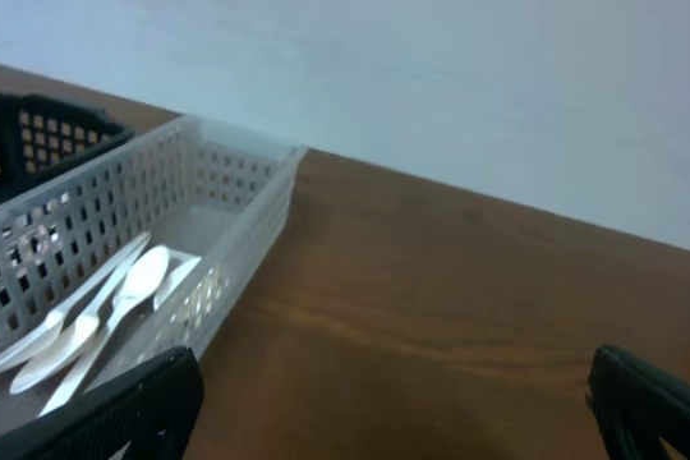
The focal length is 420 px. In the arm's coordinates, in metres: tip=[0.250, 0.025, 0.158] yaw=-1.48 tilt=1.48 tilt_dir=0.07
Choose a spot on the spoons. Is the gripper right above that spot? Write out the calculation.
Spoons: pixel (143, 276)
Where the gripper would land: below the image
Gap right in the image ≈ -0.156 m
Gap up in the image ≈ 0.185 m
Image right, in the arm's axes = (cos(yaw), sin(yaw)) = (cos(-1.48), sin(-1.48)) = (0.091, -0.996)
Image up, in the arm's axes = (-sin(yaw), cos(yaw)) = (0.996, 0.091)
Move = gap right × image right + gap up × image up = -0.156 × (0.091, -0.996) + 0.185 × (0.996, 0.091) = (0.170, 0.172) m
Target = tip + move = (0.250, 0.025) + (0.170, 0.172) = (0.420, 0.197) m
Distance to move = √(0.170² + 0.172²) = 0.242 m
Lined up (within 0.02 m)? 0.242 ≥ 0.02, so no
